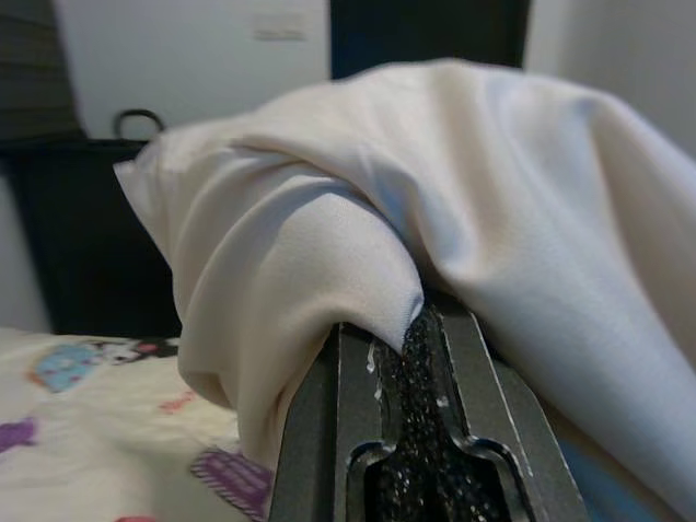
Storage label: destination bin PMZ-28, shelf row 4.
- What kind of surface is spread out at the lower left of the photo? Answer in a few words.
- A patterned fabric sheet
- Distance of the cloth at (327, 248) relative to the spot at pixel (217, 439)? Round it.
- 28 in
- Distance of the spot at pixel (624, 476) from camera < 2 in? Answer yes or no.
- no
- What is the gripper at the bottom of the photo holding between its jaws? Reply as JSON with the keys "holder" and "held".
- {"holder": "gripper", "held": "pale cloth"}
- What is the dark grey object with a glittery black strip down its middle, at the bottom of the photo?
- It is the robot's or hand-held gripper.
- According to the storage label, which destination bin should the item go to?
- The item should go to destination bin PMZ-28.
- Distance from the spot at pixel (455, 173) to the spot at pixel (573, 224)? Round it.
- 1 in
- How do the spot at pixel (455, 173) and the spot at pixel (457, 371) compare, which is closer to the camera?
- the spot at pixel (457, 371)
